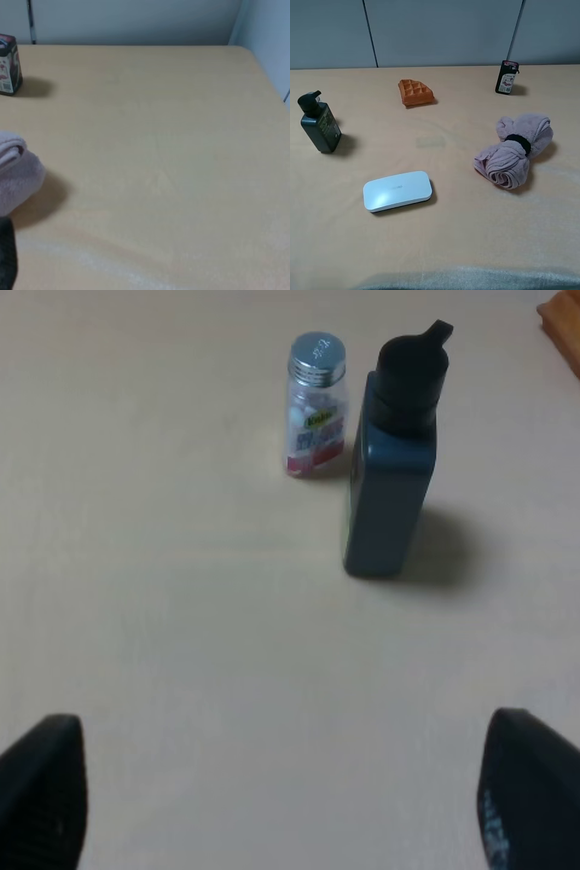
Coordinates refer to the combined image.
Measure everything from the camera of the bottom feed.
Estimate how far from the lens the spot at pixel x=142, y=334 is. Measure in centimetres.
Approx. 56.6 cm.
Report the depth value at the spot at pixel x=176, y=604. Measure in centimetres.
Approx. 39.5 cm.
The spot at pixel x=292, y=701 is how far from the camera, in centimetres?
Approx. 35.8 cm.
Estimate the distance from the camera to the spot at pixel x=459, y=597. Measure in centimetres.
Approx. 40.2 cm.
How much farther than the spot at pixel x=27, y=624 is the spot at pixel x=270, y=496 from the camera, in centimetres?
Approx. 6.8 cm.
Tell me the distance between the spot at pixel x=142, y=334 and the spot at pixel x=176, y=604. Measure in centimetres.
Approx. 31.5 cm.
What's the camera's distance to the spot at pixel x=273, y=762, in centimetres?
Approx. 33.7 cm.
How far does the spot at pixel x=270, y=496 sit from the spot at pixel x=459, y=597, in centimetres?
Approx. 15.4 cm.
